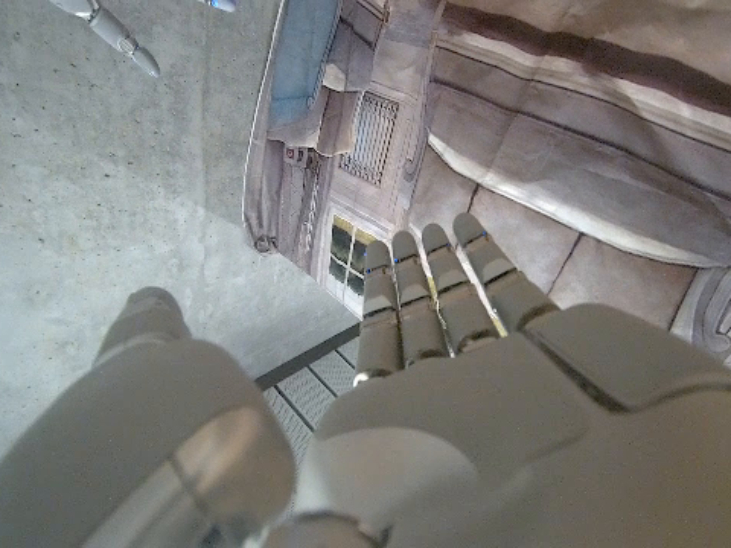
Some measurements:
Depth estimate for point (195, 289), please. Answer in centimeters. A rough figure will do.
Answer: It's roughly 120 centimeters from the lens.
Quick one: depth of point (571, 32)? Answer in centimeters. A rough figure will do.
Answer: I'd estimate 49 centimeters.
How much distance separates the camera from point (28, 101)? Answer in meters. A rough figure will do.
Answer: 0.72 meters.
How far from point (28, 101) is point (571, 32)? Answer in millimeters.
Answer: ~970 millimeters
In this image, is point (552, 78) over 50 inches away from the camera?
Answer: no
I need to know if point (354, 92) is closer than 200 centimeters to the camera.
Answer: yes
